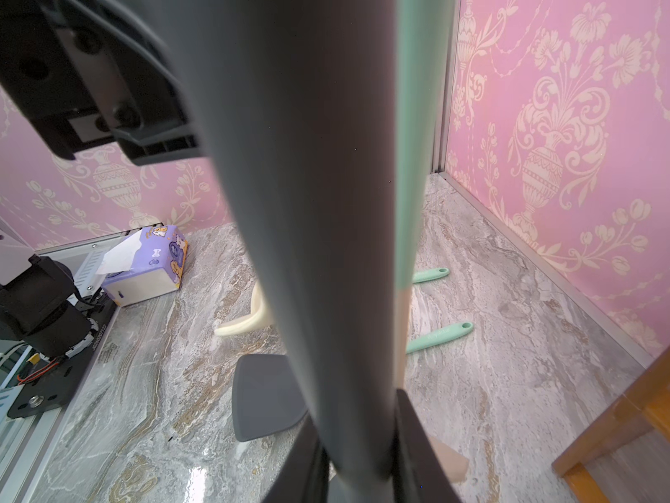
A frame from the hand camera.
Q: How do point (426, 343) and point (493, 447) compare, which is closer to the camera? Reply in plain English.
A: Between point (426, 343) and point (493, 447), the one that comes first in depth is point (493, 447).
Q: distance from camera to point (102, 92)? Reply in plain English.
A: The z-distance from the camera to point (102, 92) is 10.9 centimetres.
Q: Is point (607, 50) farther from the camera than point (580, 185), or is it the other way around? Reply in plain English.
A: Between point (607, 50) and point (580, 185), the greater distance from the camera belongs to point (580, 185).
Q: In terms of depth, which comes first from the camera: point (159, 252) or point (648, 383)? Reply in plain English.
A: Looking at point (159, 252) and point (648, 383), the camera sits closer to point (648, 383).
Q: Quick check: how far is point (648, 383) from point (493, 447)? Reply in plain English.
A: The real-world distance between point (648, 383) and point (493, 447) is approximately 18.3 centimetres.
